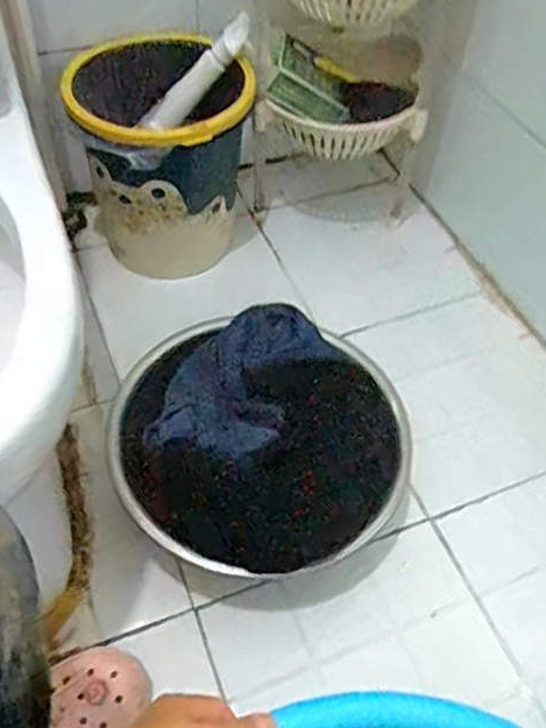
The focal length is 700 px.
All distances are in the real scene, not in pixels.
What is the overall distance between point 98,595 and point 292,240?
0.636 meters

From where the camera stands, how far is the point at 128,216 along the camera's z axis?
1003 mm

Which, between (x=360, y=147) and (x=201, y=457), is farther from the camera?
(x=360, y=147)

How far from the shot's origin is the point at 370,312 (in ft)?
3.581

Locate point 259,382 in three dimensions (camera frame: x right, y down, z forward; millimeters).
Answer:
(-15, 20, 757)

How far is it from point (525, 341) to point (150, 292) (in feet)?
1.840

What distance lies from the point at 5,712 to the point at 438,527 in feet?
1.942

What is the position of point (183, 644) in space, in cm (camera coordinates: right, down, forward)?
(-9.5, 29.7, 76.2)

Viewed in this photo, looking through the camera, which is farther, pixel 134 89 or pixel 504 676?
pixel 134 89

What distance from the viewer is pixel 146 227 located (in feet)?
3.247

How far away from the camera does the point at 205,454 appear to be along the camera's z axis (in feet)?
2.395

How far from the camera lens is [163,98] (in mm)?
1011

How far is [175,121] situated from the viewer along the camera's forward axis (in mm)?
995

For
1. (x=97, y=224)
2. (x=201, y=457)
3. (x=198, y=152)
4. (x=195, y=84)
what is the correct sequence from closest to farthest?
(x=201, y=457), (x=198, y=152), (x=195, y=84), (x=97, y=224)

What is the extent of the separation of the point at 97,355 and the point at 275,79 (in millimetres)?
481

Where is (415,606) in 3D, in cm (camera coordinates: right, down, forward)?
(15.7, 26.8, 79.4)

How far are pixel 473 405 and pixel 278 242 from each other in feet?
1.333

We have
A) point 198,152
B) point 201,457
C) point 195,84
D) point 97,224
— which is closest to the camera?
point 201,457

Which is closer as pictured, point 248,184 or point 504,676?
point 504,676

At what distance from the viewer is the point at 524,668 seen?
0.758m

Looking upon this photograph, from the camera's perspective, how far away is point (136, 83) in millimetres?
1004

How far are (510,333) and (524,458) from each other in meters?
0.206

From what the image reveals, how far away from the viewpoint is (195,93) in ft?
3.253
